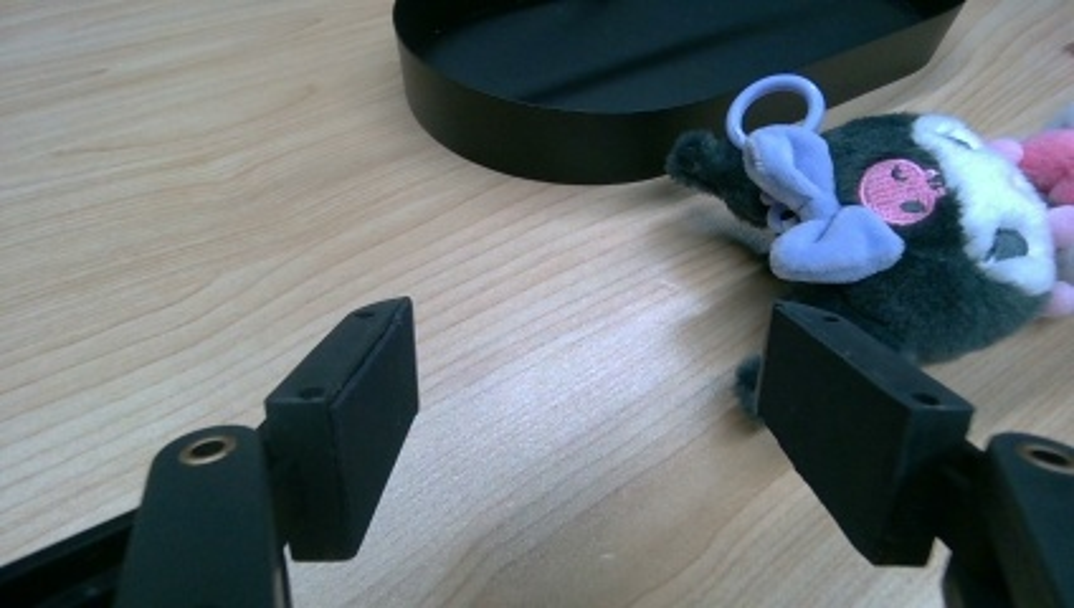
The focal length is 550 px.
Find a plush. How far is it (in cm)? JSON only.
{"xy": [910, 241], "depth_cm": 13.2}
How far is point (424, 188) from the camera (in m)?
0.201
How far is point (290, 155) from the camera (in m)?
0.210
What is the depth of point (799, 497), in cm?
13.4
